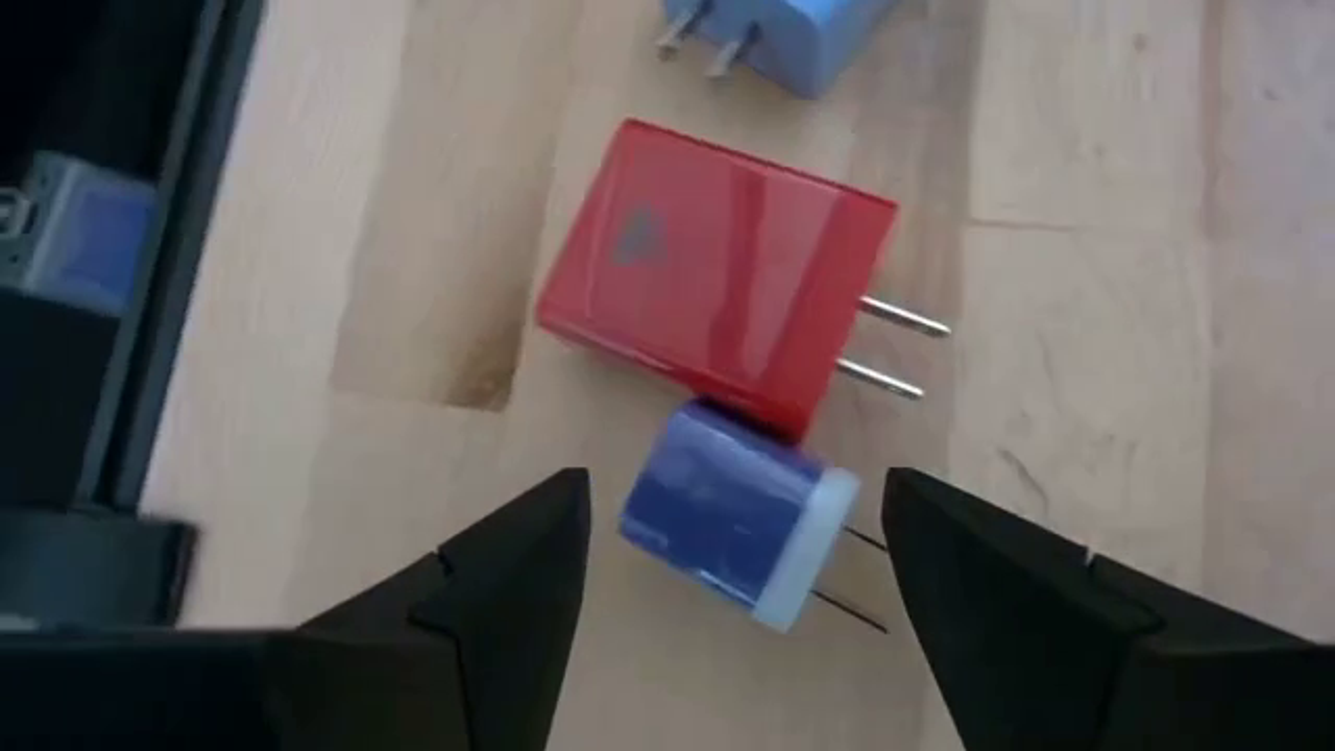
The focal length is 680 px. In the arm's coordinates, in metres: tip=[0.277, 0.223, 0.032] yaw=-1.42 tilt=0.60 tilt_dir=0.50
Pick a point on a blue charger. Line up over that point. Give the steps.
Blue charger: at (726, 512)
Where the gripper would land: (740, 494)
Error right in the picture ~ -0.002 m
Error up in the picture ~ -0.003 m
Picture right, in the arm's axes = (cos(yaw), sin(yaw)) = (cos(-1.42), sin(-1.42)) = (0.150, -0.989)
Picture up, in the arm's axes = (-sin(yaw), cos(yaw)) = (0.989, 0.150)
Move = error right * picture right + error up * picture up = -0.002 * (0.150, -0.989) + (-0.003) * (0.989, 0.150) = (-0.003, 0.002) m
Target = tip + move = (0.277, 0.223) + (-0.003, 0.002) = (0.274, 0.225) m
Length of the move = sqrt((-0.003)**2 + 0.002**2) = 0.004 m
Lined up to begin with (within 0.02 m)? 0.004 < 0.02, so yes
